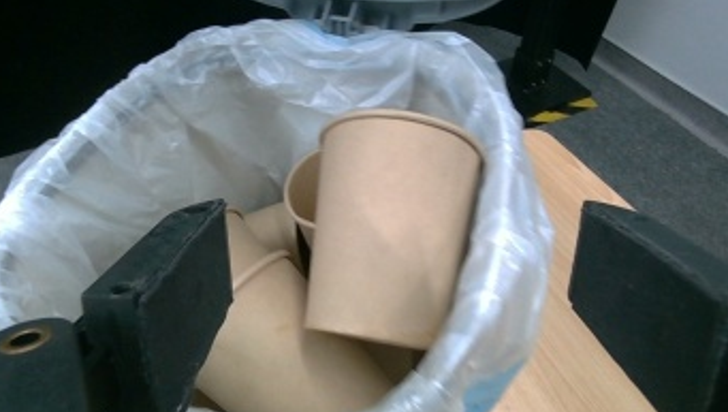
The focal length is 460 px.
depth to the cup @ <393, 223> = 16.5cm
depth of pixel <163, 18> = 117.3cm
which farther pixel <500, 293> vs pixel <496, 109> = pixel <496, 109>
